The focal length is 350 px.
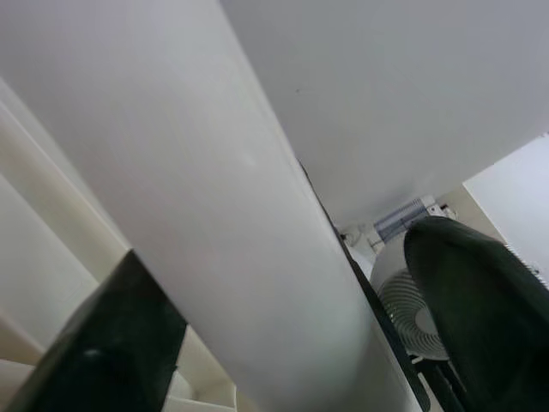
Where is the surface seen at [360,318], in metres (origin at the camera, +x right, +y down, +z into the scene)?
(0.016, 0.022, 0.068)

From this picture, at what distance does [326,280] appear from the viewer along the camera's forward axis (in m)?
0.063

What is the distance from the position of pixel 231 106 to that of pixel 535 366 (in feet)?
0.218

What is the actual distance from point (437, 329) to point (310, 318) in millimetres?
33

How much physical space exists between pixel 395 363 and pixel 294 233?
4.1 centimetres

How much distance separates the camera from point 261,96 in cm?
6.1

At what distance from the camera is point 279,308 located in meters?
0.062

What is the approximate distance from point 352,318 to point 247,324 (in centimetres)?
2.0

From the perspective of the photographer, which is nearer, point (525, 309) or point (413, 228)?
point (525, 309)

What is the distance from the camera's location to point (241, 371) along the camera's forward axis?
6.8 cm

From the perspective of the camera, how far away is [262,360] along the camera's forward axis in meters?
0.066

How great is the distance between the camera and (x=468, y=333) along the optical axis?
0.071 meters

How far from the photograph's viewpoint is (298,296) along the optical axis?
0.062 m

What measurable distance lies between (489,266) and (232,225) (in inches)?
1.96

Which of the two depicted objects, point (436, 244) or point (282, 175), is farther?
point (436, 244)

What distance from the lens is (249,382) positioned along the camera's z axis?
0.068m

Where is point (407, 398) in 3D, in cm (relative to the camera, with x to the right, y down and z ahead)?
(2.9, 4.3, 7.7)

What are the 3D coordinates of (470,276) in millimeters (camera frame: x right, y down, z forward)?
(39, 14, 71)

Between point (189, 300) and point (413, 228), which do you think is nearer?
point (189, 300)

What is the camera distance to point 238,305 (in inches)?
2.45
